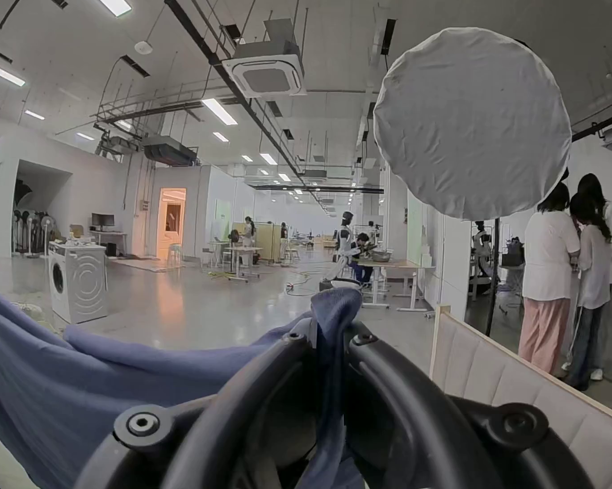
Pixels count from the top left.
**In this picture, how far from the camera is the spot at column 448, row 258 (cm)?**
289.3 centimeters from the camera.

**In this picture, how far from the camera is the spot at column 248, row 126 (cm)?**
712.1 centimeters from the camera.

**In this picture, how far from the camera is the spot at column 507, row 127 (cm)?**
62.7 centimeters from the camera.

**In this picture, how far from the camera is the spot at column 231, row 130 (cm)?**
747.7 centimeters from the camera.

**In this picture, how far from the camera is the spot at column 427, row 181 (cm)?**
102.6 centimeters from the camera.

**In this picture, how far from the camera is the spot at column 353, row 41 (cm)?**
406.9 centimeters from the camera.

